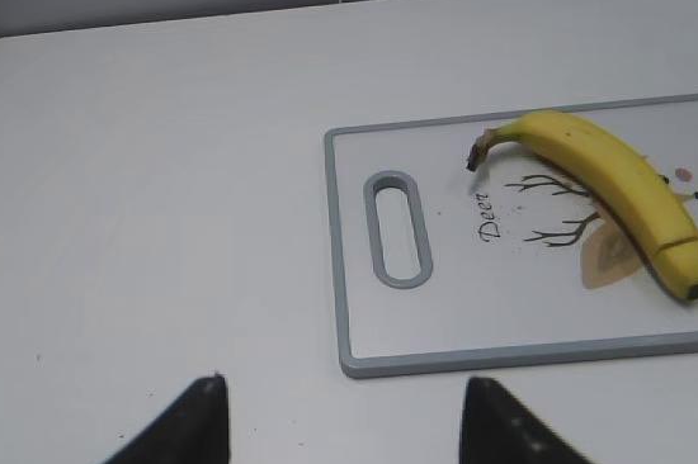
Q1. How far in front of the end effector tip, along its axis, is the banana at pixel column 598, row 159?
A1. Still 32.2 centimetres.

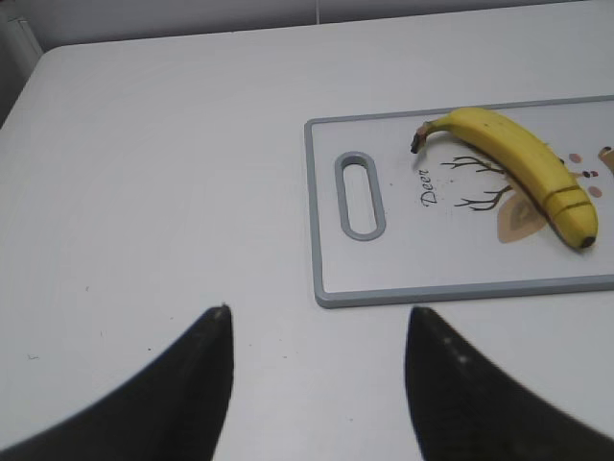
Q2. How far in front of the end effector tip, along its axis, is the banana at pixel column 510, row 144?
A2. Still 32.3 centimetres.

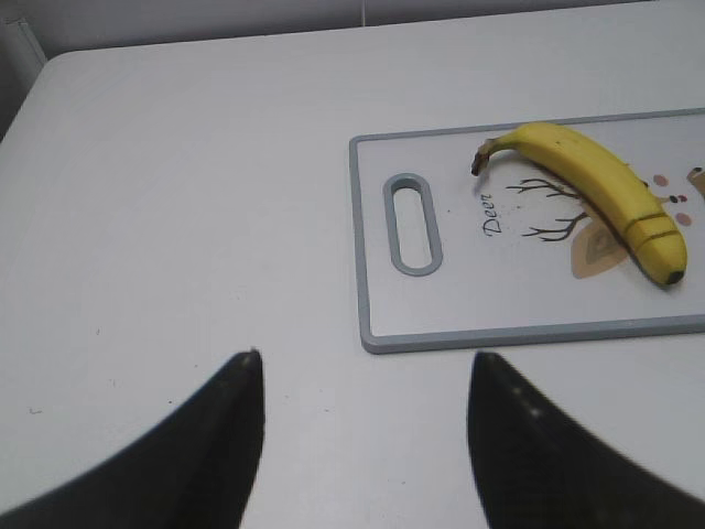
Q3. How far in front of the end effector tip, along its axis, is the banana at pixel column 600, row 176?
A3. Still 30.9 centimetres.

